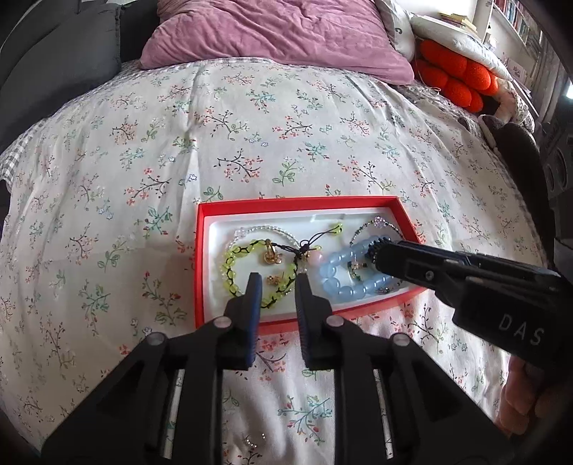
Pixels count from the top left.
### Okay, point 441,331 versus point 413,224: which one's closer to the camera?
point 441,331

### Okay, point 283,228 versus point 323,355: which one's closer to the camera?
point 323,355

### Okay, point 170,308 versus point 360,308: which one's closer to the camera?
point 360,308

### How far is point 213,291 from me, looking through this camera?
14 cm

